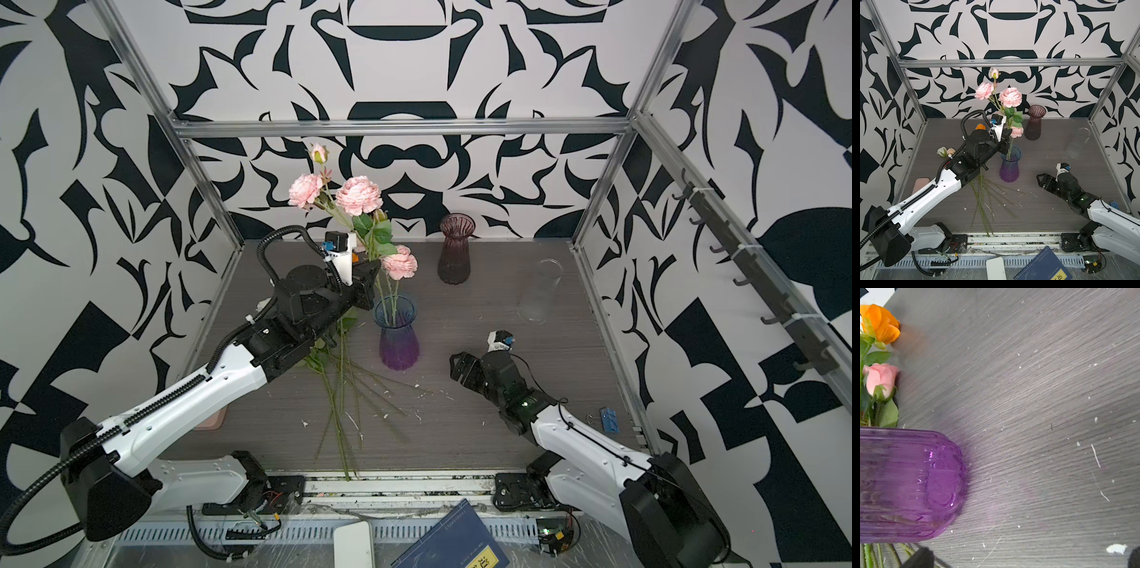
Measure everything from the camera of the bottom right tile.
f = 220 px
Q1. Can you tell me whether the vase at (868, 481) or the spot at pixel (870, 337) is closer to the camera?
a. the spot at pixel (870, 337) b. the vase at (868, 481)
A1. b.

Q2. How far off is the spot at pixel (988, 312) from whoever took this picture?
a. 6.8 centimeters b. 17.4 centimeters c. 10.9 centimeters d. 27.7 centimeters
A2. d.

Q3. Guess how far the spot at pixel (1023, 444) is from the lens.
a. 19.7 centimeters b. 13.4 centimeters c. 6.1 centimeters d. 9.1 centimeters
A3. a.

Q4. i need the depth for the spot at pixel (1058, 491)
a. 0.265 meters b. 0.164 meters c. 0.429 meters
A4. b.

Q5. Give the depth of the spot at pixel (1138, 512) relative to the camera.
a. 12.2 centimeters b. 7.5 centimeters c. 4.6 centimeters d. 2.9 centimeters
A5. a.

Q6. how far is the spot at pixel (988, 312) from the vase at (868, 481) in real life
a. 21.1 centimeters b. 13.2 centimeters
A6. a.

